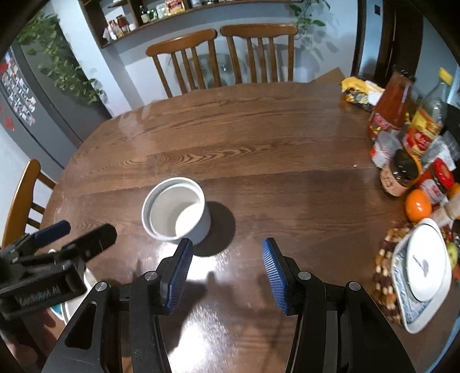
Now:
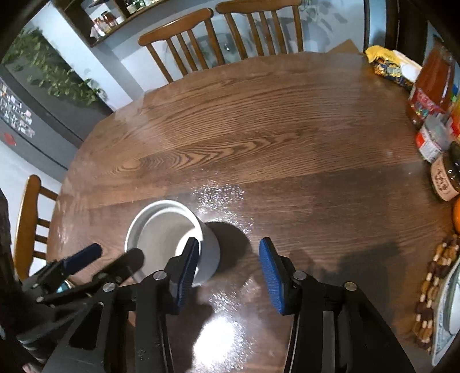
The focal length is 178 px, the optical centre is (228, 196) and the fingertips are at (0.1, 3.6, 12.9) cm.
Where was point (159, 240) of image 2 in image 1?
[166, 214]
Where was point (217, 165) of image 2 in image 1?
[211, 163]
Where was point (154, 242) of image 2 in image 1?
[162, 216]
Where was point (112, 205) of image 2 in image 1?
[121, 189]
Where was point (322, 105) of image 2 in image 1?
[296, 126]
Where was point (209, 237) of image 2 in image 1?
[205, 213]
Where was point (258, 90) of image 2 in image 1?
[247, 112]
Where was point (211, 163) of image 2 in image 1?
[207, 162]
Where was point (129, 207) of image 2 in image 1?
[137, 191]
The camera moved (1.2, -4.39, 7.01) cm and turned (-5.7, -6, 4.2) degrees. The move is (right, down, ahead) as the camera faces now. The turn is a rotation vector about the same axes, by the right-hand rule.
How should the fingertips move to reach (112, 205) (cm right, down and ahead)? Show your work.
Match in image 1: (121, 189)
Lens distortion: noticeable, but triangulation still works here
Corrected for the turn = (121, 189) rotated by (5.7, 6, -4.2) degrees = (144, 179)
Parallax in x = 144 - 112 = 32 px
Pixels from centre = 144 - 228 = -84 px
Depth = (focal length × move right - pixels from centre × move ahead) / parallax = (178 × 1.2 - (-84) × 7.01) / 32 = (213.6 - (-588.84)) / 32 = 802.44 / 32 = 25.1 cm
Right of the camera ≈ -19.3 cm
Down from the camera ≈ 1.5 cm
From the fingertips = (right, down, depth) - fingertips = (-19.3, 1.5, 25.1) - (0.1, 3.6, 12.9) = (-19.4, -2.1, 12.2) cm
Between the fingers? no
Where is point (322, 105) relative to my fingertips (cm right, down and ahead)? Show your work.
Match in image 1: (296, 126)
Lens distortion: too large to triangulate
Depth by eye ≈ 21.2 cm
Right of the camera ≈ 13.9 cm
Down from the camera ≈ -13.5 cm
From the fingertips = (right, down, depth) - fingertips = (13.9, -13.5, 21.2) - (0.1, 3.6, 12.9) = (13.8, -17.1, 8.3) cm
Between the fingers? no
